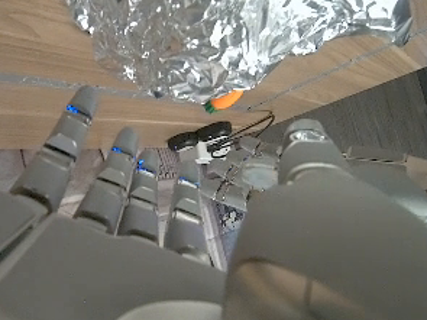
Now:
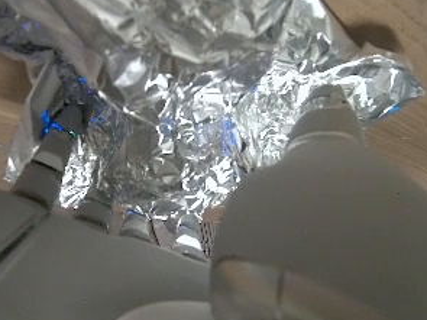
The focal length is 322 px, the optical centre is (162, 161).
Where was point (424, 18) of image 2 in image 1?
out of view
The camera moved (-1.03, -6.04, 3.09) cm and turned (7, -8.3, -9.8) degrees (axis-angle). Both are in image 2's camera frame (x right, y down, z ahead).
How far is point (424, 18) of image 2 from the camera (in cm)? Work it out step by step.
Same point in image 1: out of view, so can't triangulate
Estimated depth ≈ 15.2 cm
